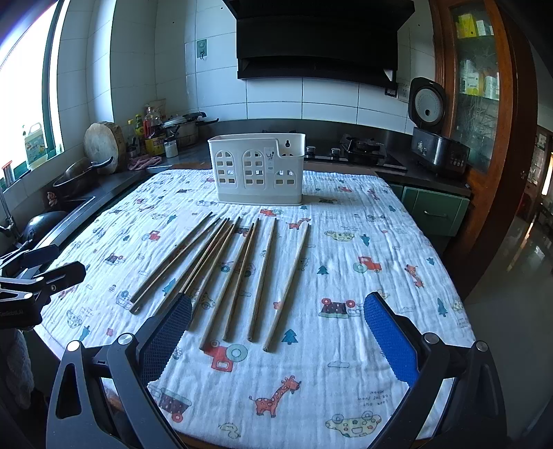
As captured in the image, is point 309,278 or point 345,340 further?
point 309,278

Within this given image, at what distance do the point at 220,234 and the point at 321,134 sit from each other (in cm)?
103.3

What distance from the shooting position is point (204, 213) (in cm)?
42.5

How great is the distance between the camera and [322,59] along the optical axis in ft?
2.757

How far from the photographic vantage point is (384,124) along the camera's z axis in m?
1.038

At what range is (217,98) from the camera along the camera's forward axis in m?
1.085

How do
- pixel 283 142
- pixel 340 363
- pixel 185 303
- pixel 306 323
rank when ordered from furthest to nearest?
pixel 283 142 > pixel 306 323 > pixel 340 363 > pixel 185 303

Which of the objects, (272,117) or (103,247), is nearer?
(103,247)

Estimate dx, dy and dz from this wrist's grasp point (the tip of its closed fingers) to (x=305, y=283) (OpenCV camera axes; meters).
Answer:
(0.037, 0.026, 0.142)

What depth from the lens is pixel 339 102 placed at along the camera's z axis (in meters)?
1.016

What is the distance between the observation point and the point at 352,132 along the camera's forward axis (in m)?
1.087

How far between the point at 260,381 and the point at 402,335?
15.5cm

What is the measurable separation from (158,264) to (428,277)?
0.417 meters

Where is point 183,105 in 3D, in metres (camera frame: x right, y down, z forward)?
(-0.610, -0.855, 1.117)

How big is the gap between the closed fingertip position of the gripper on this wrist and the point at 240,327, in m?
0.117

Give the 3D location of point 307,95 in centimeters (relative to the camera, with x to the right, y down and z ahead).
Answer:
(18.0, -80.4, 102.2)

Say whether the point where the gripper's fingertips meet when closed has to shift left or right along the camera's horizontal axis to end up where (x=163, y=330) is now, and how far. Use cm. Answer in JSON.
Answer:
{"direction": "left", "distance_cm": 4.8}

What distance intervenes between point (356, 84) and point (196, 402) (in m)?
1.395

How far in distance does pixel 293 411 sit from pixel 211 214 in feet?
1.215

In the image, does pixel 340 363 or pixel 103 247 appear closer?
pixel 340 363

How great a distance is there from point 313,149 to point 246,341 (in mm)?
818

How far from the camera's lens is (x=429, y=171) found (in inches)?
31.33

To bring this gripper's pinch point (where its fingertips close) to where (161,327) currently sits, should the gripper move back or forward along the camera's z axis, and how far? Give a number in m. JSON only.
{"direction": "back", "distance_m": 0.056}

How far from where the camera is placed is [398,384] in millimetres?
147

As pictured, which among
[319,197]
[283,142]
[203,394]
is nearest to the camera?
[203,394]

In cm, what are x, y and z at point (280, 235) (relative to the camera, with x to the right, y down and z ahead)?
(0.8, 0.0, 35.6)

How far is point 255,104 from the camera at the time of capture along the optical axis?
3.582 ft
